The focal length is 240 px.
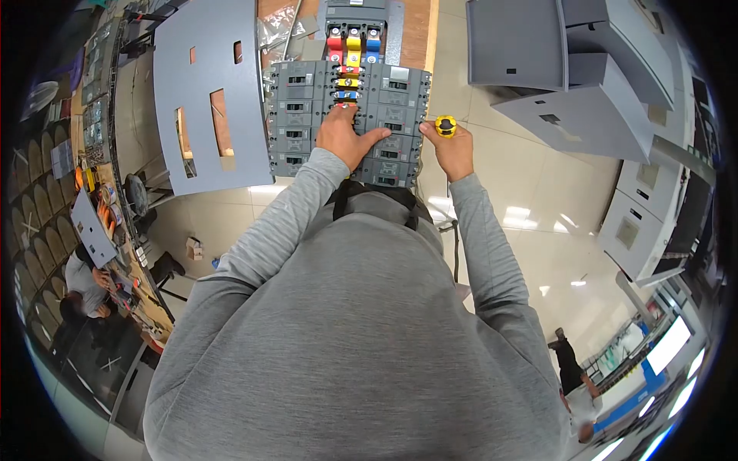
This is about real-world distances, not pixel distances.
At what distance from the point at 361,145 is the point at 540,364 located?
40.4cm

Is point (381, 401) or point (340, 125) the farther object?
point (340, 125)

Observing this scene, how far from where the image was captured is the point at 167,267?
1.599m

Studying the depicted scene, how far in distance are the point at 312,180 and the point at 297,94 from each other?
6.74 inches

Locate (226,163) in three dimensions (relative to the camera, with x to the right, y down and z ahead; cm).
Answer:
(-39.3, -16.3, 54.3)

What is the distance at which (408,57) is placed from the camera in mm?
424

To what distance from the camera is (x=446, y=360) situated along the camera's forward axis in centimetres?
17.1

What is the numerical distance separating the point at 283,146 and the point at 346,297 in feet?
1.043

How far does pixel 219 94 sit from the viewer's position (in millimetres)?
438

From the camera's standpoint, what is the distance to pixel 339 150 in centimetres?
33.3

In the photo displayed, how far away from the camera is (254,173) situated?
552 mm

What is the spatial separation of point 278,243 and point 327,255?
0.290 ft

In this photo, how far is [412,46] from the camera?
1.352 ft

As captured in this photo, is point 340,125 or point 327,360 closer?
point 327,360

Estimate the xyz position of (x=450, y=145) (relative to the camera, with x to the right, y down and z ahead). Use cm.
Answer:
(13.2, -13.0, 36.9)

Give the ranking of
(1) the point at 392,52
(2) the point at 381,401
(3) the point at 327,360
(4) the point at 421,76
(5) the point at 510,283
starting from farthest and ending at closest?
1. (1) the point at 392,52
2. (4) the point at 421,76
3. (5) the point at 510,283
4. (3) the point at 327,360
5. (2) the point at 381,401

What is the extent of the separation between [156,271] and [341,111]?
2.517 meters

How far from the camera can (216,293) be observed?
0.226 m

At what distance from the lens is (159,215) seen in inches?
52.00

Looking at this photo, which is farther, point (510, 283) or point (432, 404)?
point (510, 283)

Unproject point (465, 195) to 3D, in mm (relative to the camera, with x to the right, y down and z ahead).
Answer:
(152, -45, 360)

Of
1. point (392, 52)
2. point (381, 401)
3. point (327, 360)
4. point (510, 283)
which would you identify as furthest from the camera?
point (392, 52)

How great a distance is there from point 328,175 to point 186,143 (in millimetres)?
517
